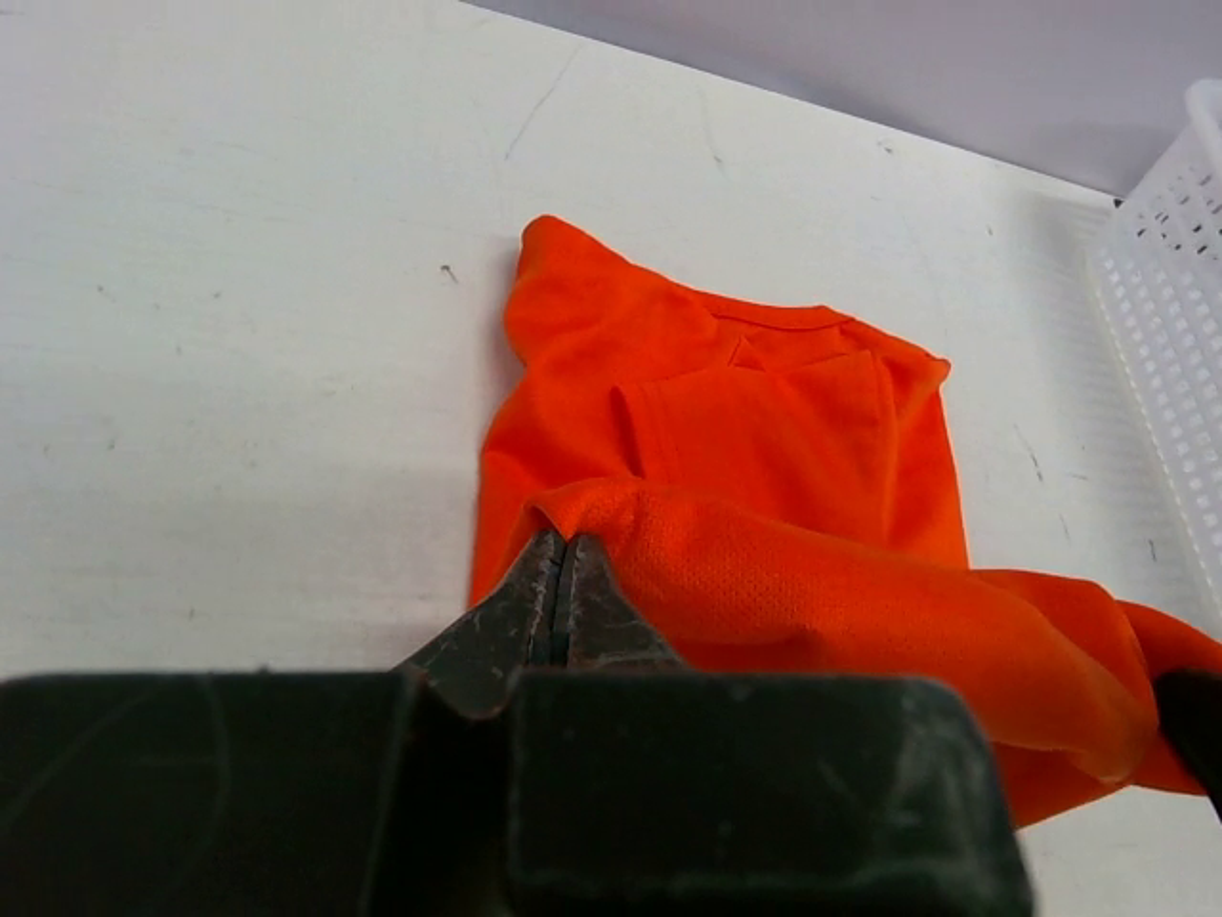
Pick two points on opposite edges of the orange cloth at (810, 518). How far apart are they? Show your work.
Real size ~ 22.1 cm
Edge pixels: (511, 395), (1171, 667)
Apparent size = sqrt((1171 - 511)**2 + (667 - 395)**2) = 714 px
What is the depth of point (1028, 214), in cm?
49.0
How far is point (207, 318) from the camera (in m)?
0.273
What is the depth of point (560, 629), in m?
0.096
